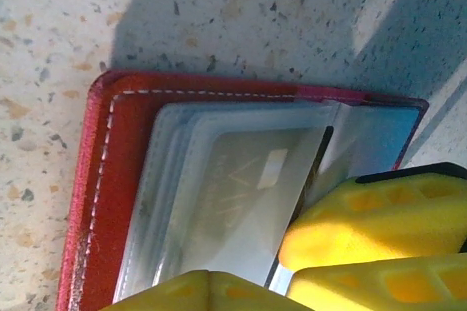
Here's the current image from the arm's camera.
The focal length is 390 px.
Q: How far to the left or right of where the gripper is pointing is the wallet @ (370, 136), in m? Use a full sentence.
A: Measured left/right from the fingertips, the wallet @ (370, 136) sits 0.06 m to the right.
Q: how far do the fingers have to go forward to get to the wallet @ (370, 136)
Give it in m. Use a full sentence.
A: The forward offset of the wallet @ (370, 136) from the gripper's fingertips along the gripper's axis is 0.06 m.
